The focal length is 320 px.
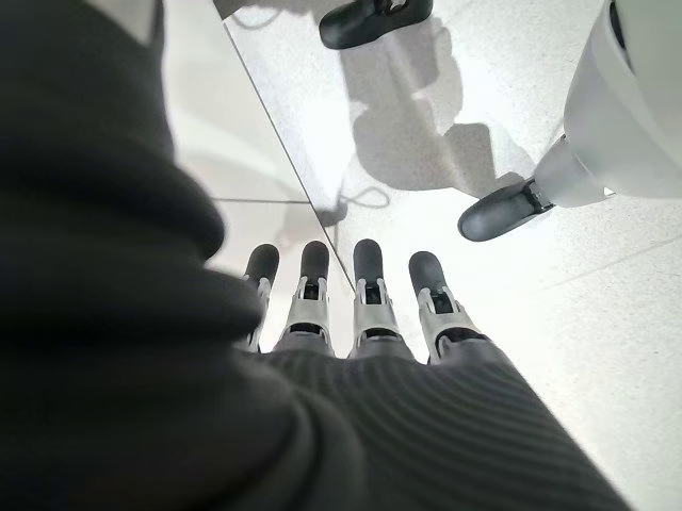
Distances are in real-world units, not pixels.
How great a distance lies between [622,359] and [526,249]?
8.37 inches

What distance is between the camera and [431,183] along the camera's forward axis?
490mm

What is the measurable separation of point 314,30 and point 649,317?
0.658 m

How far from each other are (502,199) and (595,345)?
0.867 ft

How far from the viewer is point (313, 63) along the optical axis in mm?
512

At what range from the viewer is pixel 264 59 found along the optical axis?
53.3 cm

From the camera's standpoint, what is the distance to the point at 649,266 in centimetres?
42.8

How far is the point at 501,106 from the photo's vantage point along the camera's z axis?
0.448m

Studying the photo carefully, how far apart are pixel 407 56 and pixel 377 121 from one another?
99mm

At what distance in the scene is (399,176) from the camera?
0.502 metres

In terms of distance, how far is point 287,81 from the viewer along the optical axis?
1.729 feet

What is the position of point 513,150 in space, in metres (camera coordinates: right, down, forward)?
(0.288, -0.154, 0.452)

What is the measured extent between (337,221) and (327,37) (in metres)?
0.284

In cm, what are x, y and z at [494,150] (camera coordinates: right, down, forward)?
(26.5, -15.6, 45.9)

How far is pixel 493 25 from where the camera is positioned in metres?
0.434

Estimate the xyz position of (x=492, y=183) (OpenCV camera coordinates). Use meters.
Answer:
(0.266, -0.110, 0.465)

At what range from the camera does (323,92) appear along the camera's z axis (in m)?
0.514

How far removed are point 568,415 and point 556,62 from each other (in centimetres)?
52.4
